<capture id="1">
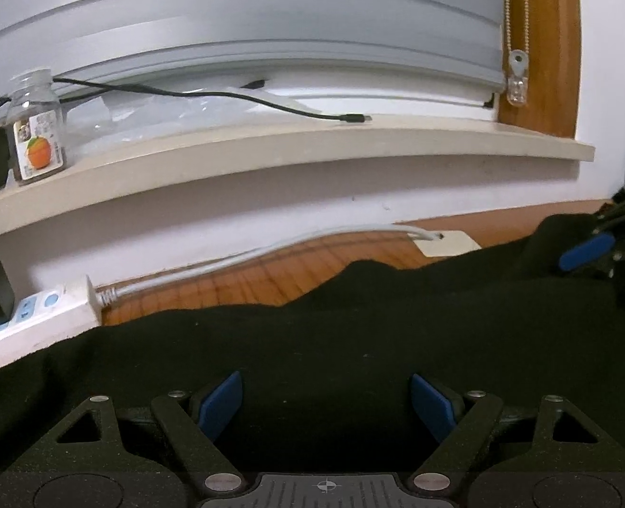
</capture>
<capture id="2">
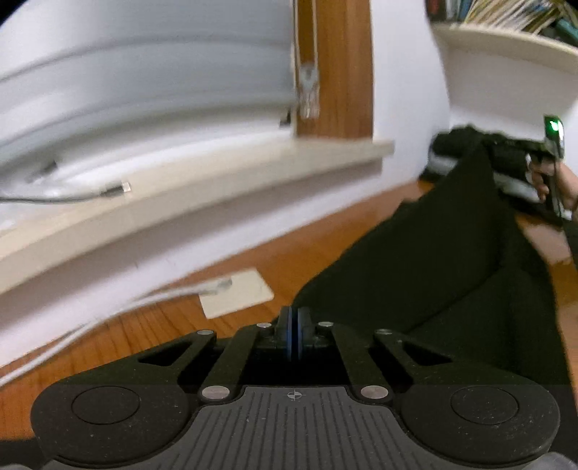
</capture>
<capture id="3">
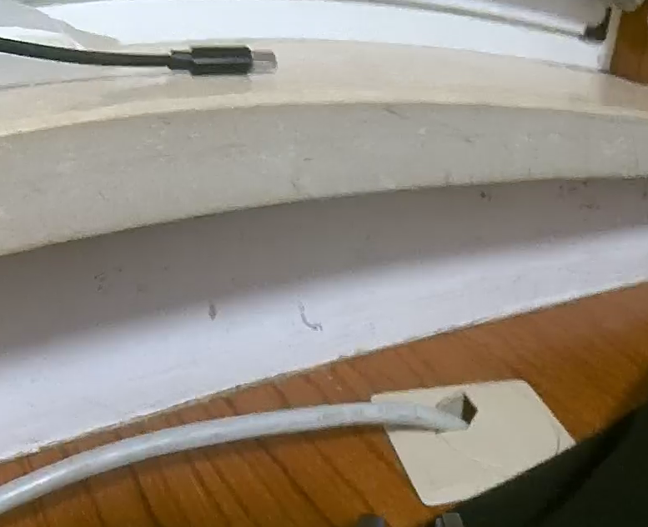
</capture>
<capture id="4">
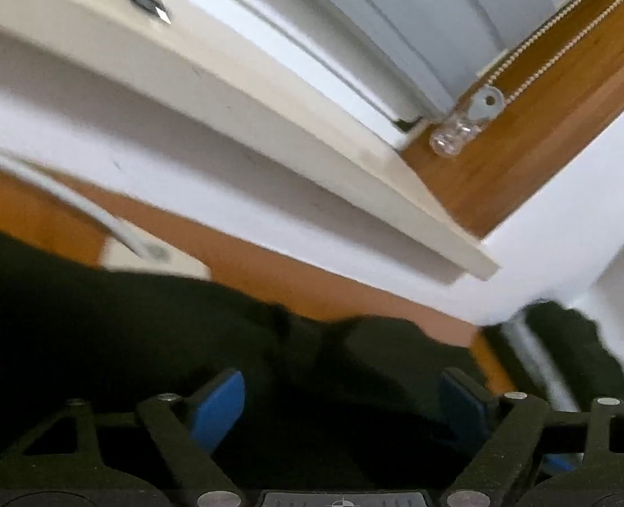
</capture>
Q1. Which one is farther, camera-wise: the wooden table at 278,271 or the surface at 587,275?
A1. The surface at 587,275 is further.

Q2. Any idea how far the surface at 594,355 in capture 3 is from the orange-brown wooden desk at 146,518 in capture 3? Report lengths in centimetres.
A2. Around 20.9 centimetres, point to point.

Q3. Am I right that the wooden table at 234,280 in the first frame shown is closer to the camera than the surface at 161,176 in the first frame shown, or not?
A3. Nope.

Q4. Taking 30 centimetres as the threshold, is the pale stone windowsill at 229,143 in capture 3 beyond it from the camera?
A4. Nope.

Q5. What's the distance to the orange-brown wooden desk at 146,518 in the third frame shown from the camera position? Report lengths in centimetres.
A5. It's about 16.6 centimetres away.

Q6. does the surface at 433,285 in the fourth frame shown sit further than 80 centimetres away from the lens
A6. Nope.

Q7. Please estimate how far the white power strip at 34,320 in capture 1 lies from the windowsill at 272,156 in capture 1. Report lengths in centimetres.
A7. Around 21.6 centimetres, point to point.

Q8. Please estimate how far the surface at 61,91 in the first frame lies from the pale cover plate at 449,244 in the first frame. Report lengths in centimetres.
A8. ~40.5 centimetres

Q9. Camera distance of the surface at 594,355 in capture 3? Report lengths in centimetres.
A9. 27.0 centimetres or so.

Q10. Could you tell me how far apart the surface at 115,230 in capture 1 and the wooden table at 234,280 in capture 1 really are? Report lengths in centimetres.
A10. Close to 11.5 centimetres.

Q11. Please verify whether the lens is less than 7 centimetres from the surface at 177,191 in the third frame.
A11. Nope.

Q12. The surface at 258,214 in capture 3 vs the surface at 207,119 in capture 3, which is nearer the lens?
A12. The surface at 207,119 in capture 3, by the look of it.

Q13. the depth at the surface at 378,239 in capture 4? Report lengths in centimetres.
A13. It's 39.9 centimetres away.

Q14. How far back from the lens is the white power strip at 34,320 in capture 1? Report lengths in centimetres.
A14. I'd estimate 19.5 centimetres.

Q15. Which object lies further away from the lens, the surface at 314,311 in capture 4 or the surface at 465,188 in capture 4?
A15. The surface at 465,188 in capture 4 sits farther back.

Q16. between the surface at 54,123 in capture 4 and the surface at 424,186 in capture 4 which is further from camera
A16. The surface at 424,186 in capture 4 is farther.

